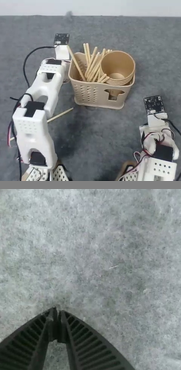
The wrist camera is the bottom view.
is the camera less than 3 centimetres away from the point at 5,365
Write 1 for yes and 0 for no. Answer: 0
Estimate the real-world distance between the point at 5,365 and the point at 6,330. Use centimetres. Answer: Around 5.8 centimetres
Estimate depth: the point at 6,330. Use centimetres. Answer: Around 13.3 centimetres
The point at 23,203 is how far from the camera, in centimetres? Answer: Around 14.3 centimetres
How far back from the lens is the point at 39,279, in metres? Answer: Around 0.142 metres
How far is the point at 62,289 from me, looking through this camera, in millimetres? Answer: Around 145 millimetres
